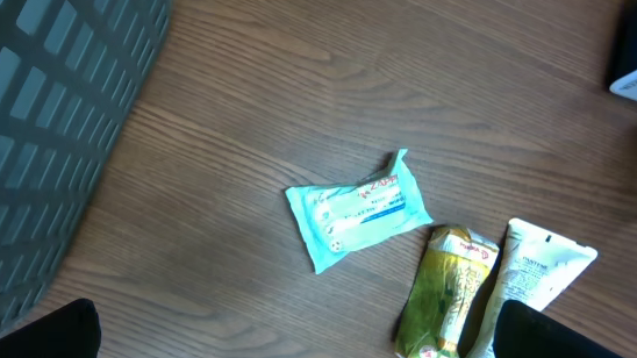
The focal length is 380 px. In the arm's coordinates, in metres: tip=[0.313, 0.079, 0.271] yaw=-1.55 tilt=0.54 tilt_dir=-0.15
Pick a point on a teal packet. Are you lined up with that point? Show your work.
Teal packet: at (350, 216)
Spot straight below the gripper: (260, 244)
Gap right in the image ≈ 0.082 m
Gap up in the image ≈ 0.028 m
Image right, in the arm's axes = (cos(yaw), sin(yaw)) = (cos(-1.55), sin(-1.55)) = (0.021, -1.000)
Image up, in the arm's axes = (-sin(yaw), cos(yaw)) = (1.000, 0.021)
Move = gap right * image right + gap up * image up = 0.082 * (0.021, -1.000) + 0.028 * (1.000, 0.021) = (0.030, -0.081) m
Goal = tip + move = (0.313, 0.079) + (0.030, -0.081) = (0.343, -0.002) m
Distance to move = sqrt(0.030^2 + (-0.081)^2) = 0.086 m
Lined up (within 0.02 m)? 0.086 >= 0.02, so no
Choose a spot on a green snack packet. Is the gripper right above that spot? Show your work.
Green snack packet: at (456, 266)
Spot straight below the gripper: (260, 244)
Gap right in the image ≈ 0.176 m
Gap up in the image ≈ -0.016 m
Image right, in the arm's axes = (cos(yaw), sin(yaw)) = (cos(-1.55), sin(-1.55)) = (0.021, -1.000)
Image up, in the arm's axes = (-sin(yaw), cos(yaw)) = (1.000, 0.021)
Move = gap right * image right + gap up * image up = 0.176 * (0.021, -1.000) + (-0.016) * (1.000, 0.021) = (-0.012, -0.176) m
Goal = tip + move = (0.313, 0.079) + (-0.012, -0.176) = (0.301, -0.097) m
Distance to move = sqrt((-0.012)^2 + (-0.176)^2) = 0.176 m
Lined up (within 0.02 m)? 0.176 >= 0.02, so no
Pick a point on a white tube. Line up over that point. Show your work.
White tube: at (546, 260)
Spot straight below the gripper: (260, 244)
Gap right in the image ≈ 0.271 m
Gap up in the image ≈ -0.012 m
Image right, in the arm's axes = (cos(yaw), sin(yaw)) = (cos(-1.55), sin(-1.55)) = (0.021, -1.000)
Image up, in the arm's axes = (-sin(yaw), cos(yaw)) = (1.000, 0.021)
Move = gap right * image right + gap up * image up = 0.271 * (0.021, -1.000) + (-0.012) * (1.000, 0.021) = (-0.006, -0.271) m
Goal = tip + move = (0.313, 0.079) + (-0.006, -0.271) = (0.307, -0.192) m
Distance to move = sqrt((-0.006)^2 + (-0.271)^2) = 0.271 m
Lined up before the move (within 0.02 m)? 0.271 >= 0.02, so no
